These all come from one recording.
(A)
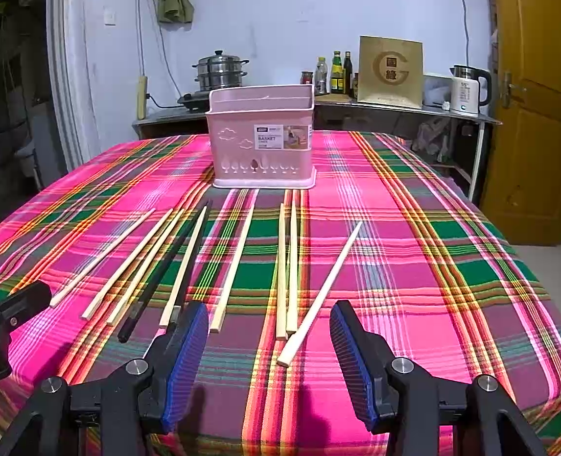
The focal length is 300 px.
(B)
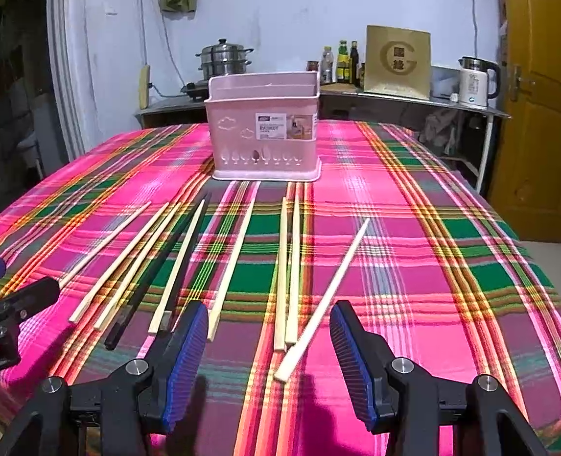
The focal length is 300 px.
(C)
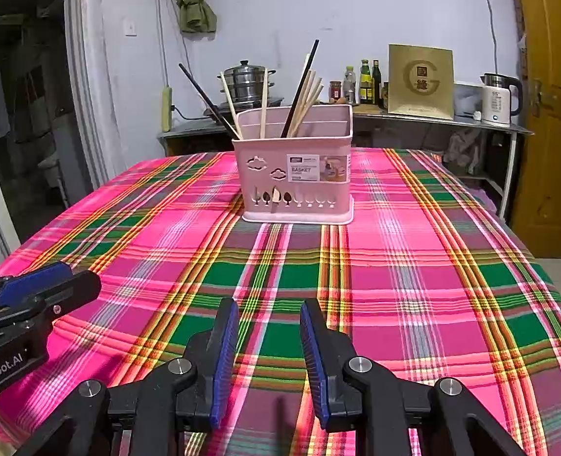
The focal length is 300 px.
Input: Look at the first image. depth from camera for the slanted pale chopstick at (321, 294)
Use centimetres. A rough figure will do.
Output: Somewhere near 22 cm.
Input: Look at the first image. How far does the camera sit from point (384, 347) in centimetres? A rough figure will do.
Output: I'd say 9 cm.
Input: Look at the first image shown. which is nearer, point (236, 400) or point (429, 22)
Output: Point (236, 400) is nearer.
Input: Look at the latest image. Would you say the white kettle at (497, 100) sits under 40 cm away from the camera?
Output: no
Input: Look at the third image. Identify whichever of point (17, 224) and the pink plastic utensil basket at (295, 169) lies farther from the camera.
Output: Point (17, 224), I'd say.
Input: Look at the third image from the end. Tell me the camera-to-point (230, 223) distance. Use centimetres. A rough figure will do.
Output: 34 cm, roughly.
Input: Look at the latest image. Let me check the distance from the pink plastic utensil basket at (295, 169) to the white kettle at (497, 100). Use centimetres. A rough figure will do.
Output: Somewhere around 122 cm.
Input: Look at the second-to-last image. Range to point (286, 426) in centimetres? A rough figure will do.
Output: The depth is 13 cm.
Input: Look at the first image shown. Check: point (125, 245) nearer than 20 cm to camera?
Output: no
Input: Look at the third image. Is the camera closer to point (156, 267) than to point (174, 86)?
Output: yes
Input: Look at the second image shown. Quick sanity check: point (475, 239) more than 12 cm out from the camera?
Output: yes
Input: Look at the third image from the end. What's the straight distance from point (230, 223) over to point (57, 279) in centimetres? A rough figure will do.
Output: Close to 20 cm.
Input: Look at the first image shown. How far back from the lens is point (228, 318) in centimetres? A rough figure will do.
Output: Somewhere near 21 cm.
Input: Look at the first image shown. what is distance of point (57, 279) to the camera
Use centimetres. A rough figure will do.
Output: 25 cm from the camera.
